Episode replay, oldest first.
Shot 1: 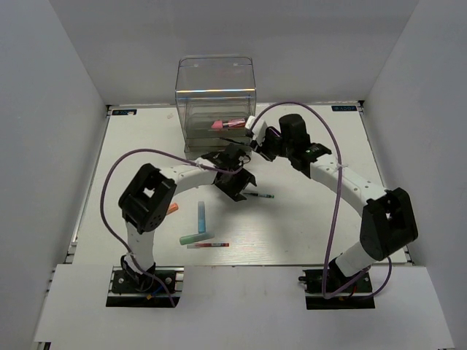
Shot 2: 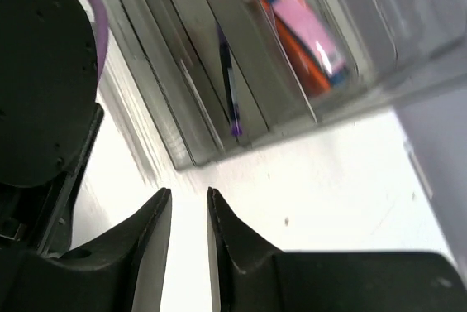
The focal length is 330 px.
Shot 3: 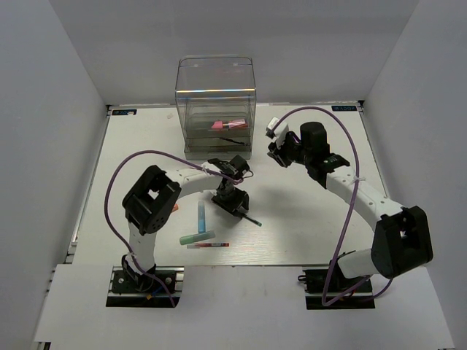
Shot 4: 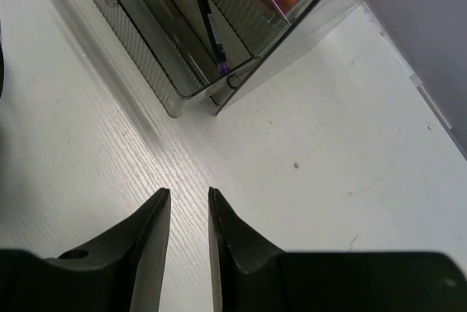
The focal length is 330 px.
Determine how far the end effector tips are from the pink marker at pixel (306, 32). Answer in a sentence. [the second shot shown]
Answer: The gap from the gripper tips to the pink marker at pixel (306, 32) is around 5.3 inches.
